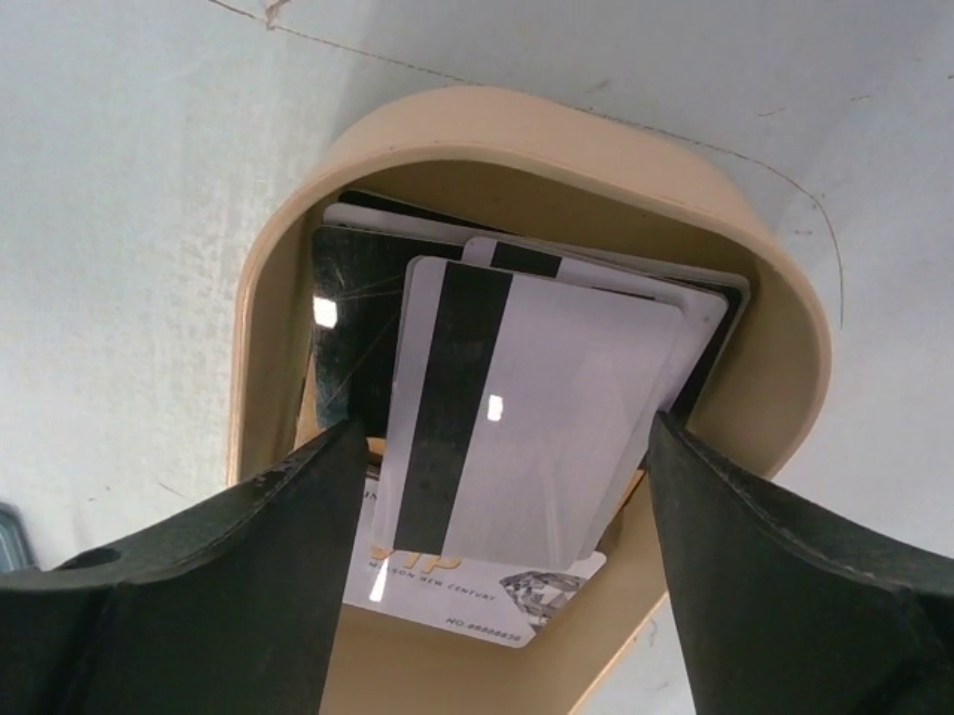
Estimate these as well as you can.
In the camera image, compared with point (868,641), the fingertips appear higher.
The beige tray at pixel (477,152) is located 7.7 cm from the end effector's fingertips.
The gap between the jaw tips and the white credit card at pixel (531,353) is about 2.4 cm.
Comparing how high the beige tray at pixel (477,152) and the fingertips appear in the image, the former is higher.
